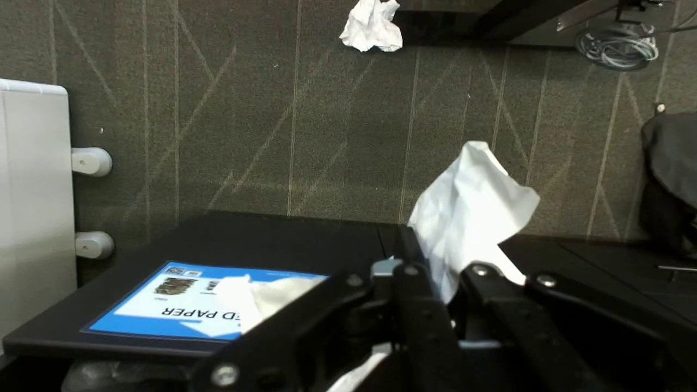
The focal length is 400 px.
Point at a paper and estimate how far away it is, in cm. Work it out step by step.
Location: (371, 30)
Opposite edges: (344, 25), (396, 25)
Size in pixels = 396 - 344 = 52 px
Real size ~ 12.8 cm
Depth = focal length * real size / size in pixels = 400 * 12.8 / 52 = 98.5 cm
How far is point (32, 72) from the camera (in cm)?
102.6
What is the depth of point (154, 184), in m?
1.084
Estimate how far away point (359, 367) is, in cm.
12.0
